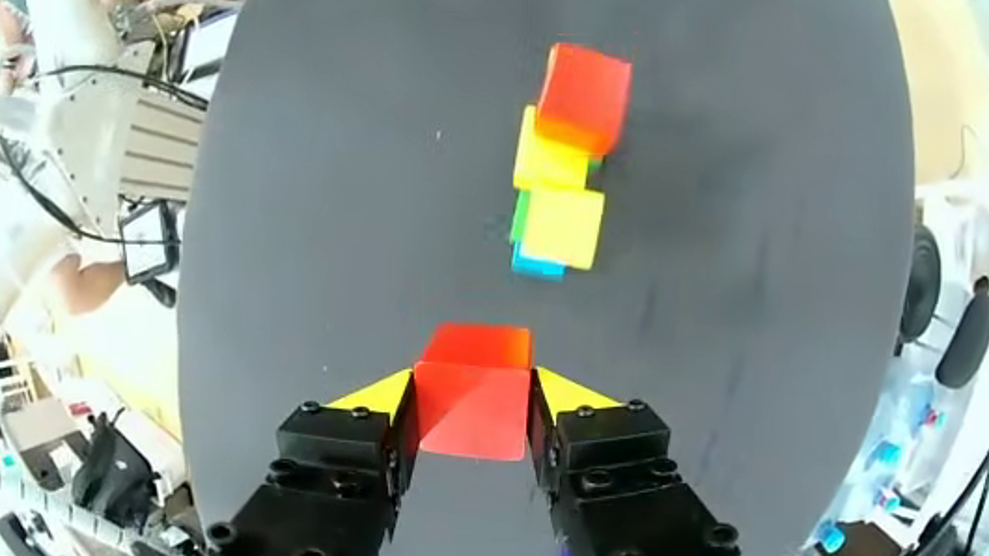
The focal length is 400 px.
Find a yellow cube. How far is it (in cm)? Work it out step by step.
Location: (560, 234)
Opposite edges: (527, 219), (598, 232)
Apparent size = sqrt((598 - 527)^2 + (232 - 219)^2) = 72 px
True size ≈ 3.0 cm
Distance = focal length * true size / apparent size = 400 * 3.0 / 72 = 16.7 cm
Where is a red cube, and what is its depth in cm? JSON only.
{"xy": [585, 90], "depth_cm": 12.9}
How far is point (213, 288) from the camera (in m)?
0.273
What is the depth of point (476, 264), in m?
0.251
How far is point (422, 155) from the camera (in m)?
0.256
